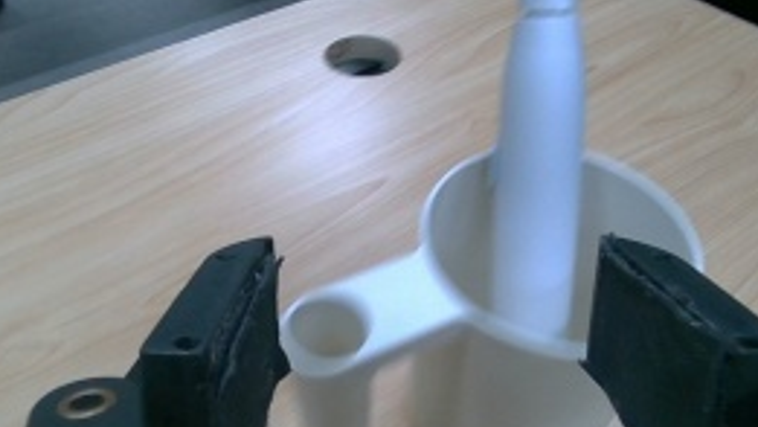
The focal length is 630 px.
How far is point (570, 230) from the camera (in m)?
0.174
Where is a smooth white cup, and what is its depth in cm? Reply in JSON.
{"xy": [509, 396], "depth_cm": 16.5}
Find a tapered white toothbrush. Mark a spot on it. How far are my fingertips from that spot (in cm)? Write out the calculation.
Where the fingertips would meet: pixel (426, 286), depth ≈ 11.2 cm
Tapered white toothbrush: pixel (538, 146), depth ≈ 16.7 cm
Ahead = object depth − fingertip depth = 16.7 − 11.2 = 5.5 cm
Right of the fingertips ≈ 3.5 cm
Down from the fingertips ≈ -3.4 cm
Distance = √(ahead² + right² + down²) = √(5.5² + 3.5² + (-3.4)²) = 7.4 cm
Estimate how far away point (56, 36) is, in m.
1.524
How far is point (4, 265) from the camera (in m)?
0.285
